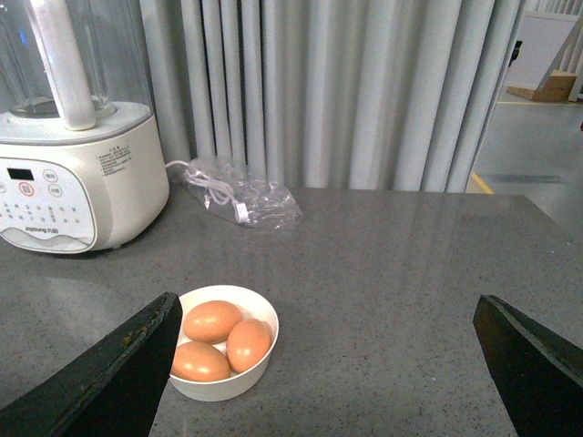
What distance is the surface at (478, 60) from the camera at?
That's 59.0 centimetres.
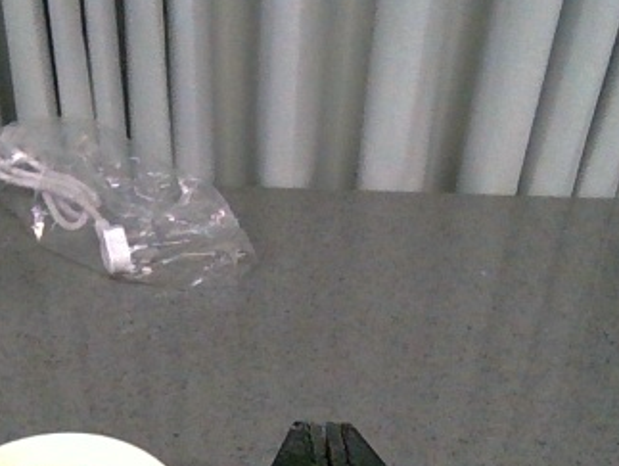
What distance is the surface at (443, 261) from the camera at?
That's 59.4 centimetres.
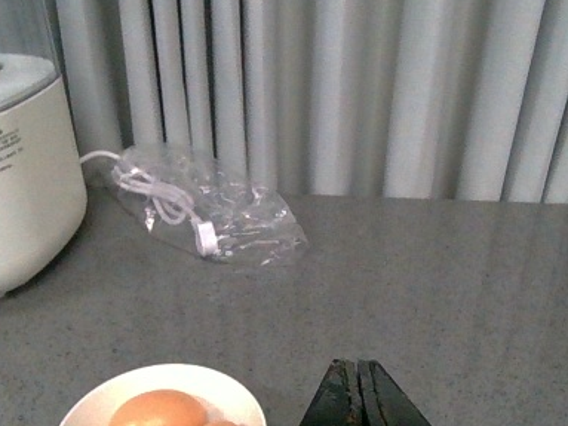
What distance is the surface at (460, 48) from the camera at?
That's 66.7 centimetres.
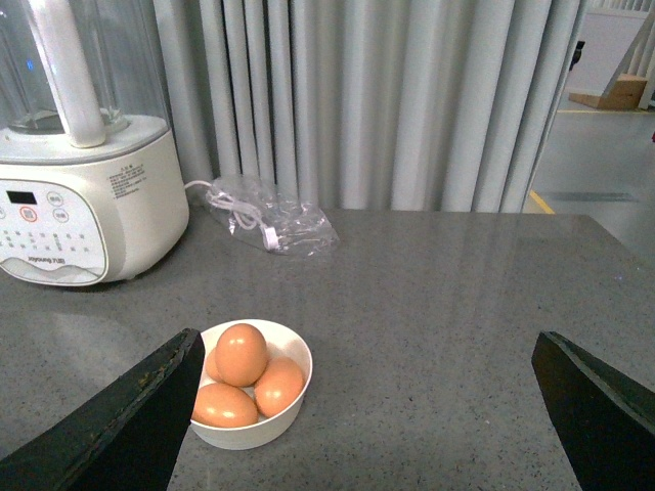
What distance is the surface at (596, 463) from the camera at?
That's 8.0 centimetres.
